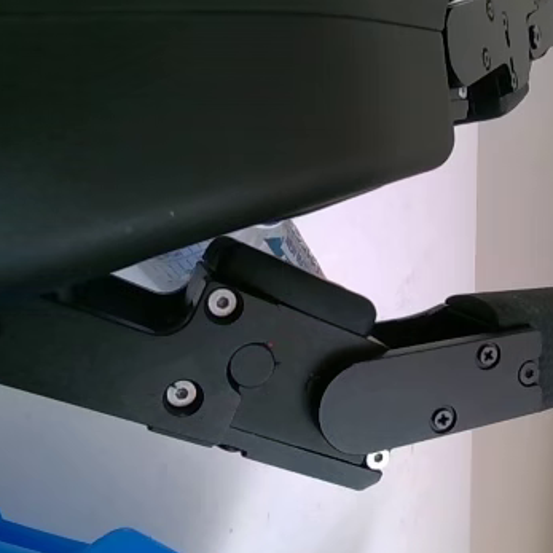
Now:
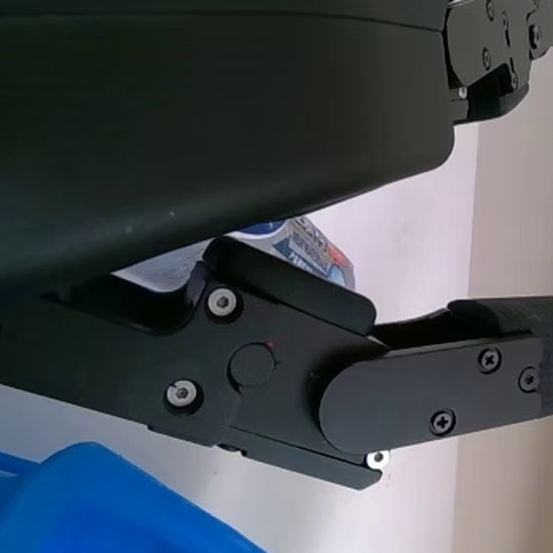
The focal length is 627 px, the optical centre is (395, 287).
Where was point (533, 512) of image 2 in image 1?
[551, 552]
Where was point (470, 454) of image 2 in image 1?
[486, 496]
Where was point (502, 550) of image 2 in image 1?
out of view
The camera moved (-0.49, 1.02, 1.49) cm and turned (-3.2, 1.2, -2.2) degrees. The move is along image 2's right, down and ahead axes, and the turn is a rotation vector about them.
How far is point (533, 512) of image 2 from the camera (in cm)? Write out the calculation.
Same point in image 1: (551, 552)
Lens distortion: small
With the camera's turn undone = (551, 552) rotated by (3.2, -1.2, 2.2) degrees = (525, 516)
Shift in x = 525 - 533 = -8 px, too small to triangulate
Depth by eye ≈ 62.7 cm
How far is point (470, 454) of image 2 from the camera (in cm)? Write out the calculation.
Same point in image 1: (486, 496)
Lens distortion: small
With the camera's turn undone = (486, 496) rotated by (3.2, -1.2, 2.2) degrees = (464, 460)
Shift in x = 464 - 470 = -6 px, too small to triangulate
Depth by eye ≈ 61.6 cm
